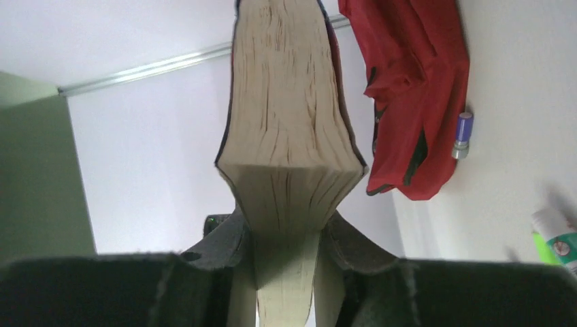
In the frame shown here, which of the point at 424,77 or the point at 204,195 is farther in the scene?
the point at 204,195

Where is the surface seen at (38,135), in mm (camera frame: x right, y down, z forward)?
(-982, -111, 1128)

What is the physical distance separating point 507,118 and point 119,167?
99.0 centimetres

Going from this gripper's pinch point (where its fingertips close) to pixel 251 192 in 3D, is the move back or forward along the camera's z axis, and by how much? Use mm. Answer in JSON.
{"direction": "back", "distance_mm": 67}

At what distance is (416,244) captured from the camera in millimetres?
635

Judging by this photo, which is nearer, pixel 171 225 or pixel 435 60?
pixel 435 60

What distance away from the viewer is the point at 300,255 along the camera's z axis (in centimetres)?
10.0

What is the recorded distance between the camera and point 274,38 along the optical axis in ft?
0.285

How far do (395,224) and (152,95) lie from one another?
827 mm

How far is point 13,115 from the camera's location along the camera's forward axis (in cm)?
112.5

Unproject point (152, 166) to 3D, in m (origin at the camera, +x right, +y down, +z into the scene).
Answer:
(-0.432, 0.009, 0.909)

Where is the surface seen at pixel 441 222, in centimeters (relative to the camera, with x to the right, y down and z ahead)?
(23.8, 9.3, 46.0)

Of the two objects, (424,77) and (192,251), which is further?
(424,77)

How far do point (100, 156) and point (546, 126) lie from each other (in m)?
1.066

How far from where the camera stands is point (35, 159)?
113.2cm

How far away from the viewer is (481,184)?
0.317 metres

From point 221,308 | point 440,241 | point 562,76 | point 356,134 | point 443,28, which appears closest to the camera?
point 221,308

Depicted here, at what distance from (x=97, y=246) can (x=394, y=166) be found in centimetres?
96.7

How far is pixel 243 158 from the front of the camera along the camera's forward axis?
0.079 m

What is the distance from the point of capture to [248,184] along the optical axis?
81mm

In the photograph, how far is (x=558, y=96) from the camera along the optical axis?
0.197m

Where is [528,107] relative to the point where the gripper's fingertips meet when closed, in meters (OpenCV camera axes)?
(0.186, -0.060, 0.076)

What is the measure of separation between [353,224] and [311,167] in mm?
811

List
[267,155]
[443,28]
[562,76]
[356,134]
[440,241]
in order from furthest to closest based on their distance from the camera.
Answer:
[356,134] > [440,241] > [443,28] > [562,76] > [267,155]

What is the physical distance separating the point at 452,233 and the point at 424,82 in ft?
0.754

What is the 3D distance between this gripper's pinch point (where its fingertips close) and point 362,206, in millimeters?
736

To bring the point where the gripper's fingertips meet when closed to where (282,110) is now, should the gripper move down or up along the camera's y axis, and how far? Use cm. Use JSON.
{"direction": "up", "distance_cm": 3.2}
